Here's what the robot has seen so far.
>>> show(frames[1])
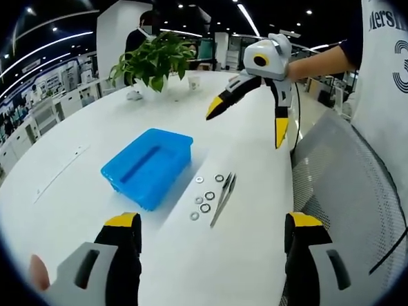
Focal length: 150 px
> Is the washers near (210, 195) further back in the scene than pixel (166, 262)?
yep
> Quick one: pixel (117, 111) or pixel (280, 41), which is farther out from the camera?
pixel (117, 111)
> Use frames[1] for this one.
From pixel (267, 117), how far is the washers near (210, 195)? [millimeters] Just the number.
412
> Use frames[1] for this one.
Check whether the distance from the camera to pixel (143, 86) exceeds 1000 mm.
nope
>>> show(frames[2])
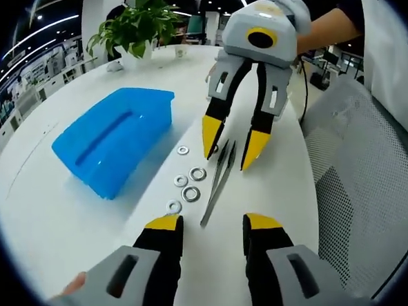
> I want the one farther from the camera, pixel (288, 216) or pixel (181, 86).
pixel (181, 86)
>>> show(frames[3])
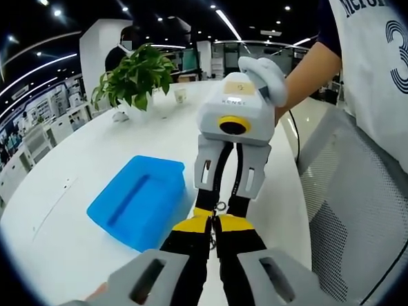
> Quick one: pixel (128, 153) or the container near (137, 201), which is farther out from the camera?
pixel (128, 153)
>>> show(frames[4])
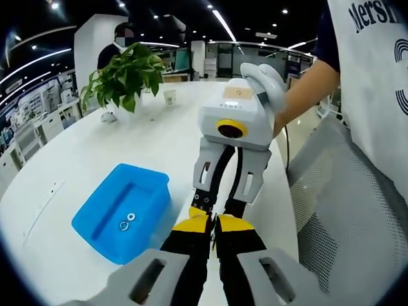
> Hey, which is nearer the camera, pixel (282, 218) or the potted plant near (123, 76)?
pixel (282, 218)
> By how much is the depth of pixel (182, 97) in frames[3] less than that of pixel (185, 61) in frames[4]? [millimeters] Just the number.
779
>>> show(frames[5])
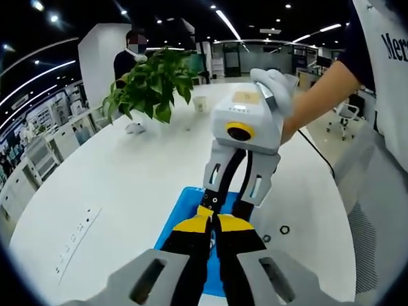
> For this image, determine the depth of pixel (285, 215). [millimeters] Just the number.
228
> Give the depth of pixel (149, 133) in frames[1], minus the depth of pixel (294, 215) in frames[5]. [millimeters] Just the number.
109
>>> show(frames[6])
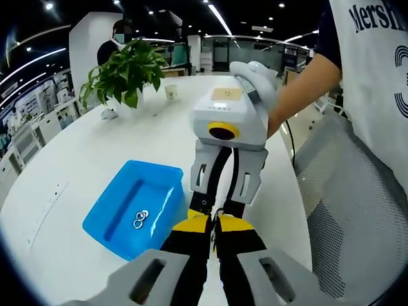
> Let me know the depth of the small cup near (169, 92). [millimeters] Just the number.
688
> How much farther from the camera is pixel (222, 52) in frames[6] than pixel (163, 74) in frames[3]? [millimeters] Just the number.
4734
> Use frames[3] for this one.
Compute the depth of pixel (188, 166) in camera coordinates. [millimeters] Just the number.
334
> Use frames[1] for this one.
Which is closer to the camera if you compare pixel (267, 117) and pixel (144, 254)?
pixel (144, 254)
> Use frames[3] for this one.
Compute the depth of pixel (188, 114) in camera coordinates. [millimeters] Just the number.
618
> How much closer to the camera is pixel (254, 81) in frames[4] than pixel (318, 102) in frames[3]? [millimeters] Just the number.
3369
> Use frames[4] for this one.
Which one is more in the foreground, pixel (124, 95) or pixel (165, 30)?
pixel (124, 95)
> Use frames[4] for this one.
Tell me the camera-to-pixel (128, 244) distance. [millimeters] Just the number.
136
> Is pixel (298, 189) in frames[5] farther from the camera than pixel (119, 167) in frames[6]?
nope
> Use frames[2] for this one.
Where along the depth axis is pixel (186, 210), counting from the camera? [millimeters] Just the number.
136
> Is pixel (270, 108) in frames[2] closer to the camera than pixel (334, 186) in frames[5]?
yep
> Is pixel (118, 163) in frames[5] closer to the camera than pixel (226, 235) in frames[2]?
nope
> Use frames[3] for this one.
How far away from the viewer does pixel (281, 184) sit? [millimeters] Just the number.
257
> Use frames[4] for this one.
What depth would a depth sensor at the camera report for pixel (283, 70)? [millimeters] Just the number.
4804
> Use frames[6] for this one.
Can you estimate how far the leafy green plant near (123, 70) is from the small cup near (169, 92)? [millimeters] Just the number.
321
